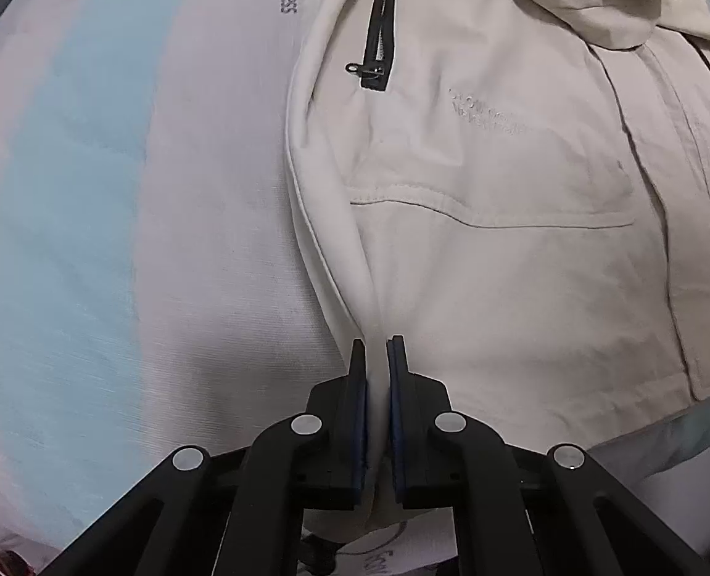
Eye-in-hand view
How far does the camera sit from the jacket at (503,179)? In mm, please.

178 mm

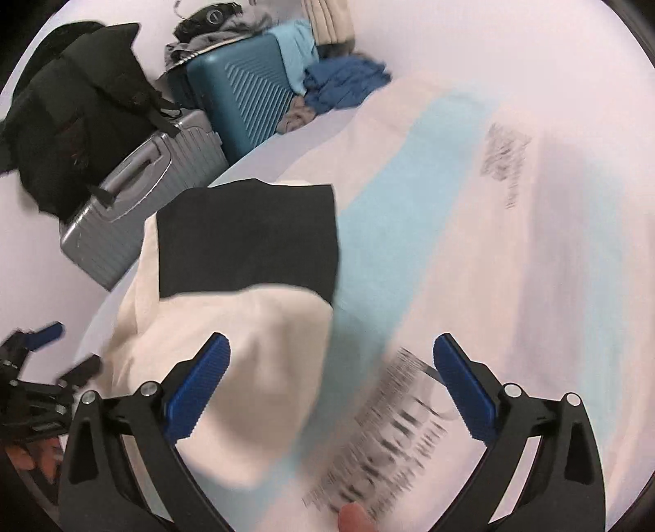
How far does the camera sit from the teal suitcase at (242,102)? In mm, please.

526 mm

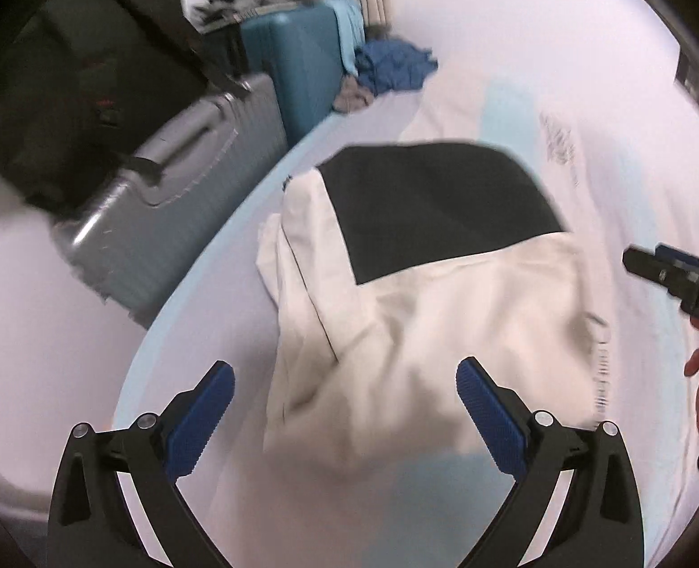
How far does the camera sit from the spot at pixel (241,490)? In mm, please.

198 mm

